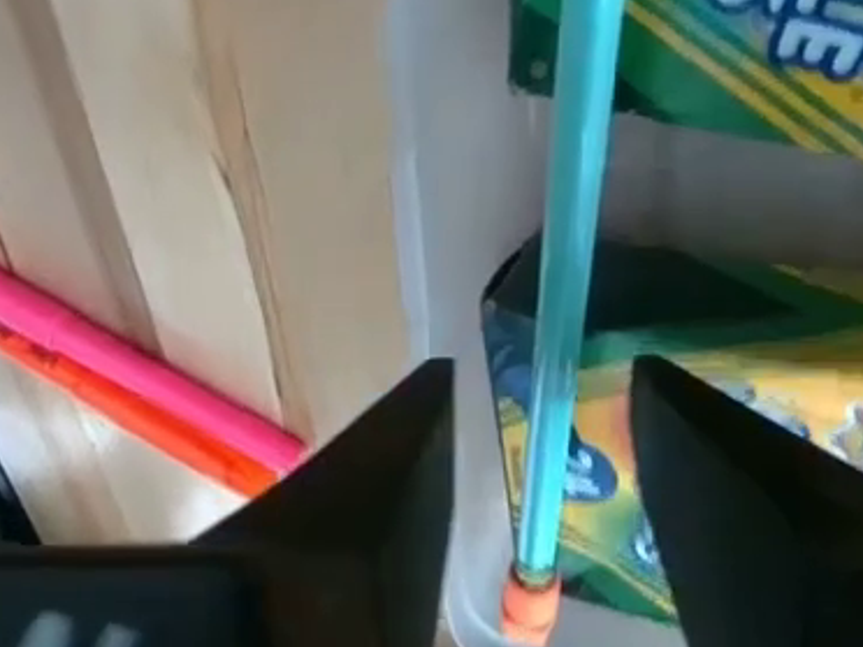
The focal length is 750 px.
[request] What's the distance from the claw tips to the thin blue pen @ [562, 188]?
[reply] 31 mm
